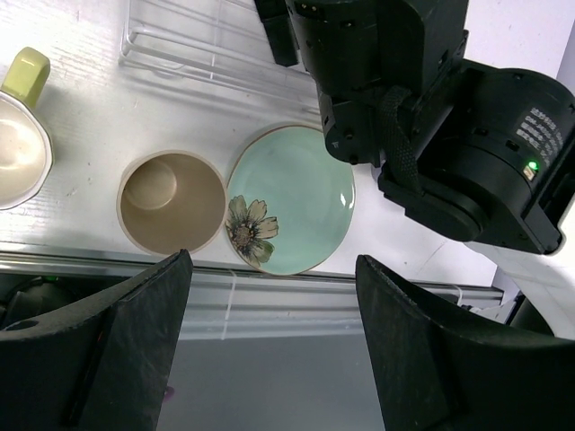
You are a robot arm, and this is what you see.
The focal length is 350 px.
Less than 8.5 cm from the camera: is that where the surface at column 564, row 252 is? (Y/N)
N
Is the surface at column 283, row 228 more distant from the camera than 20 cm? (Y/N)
Y
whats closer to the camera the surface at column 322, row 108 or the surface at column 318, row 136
surface at column 322, row 108
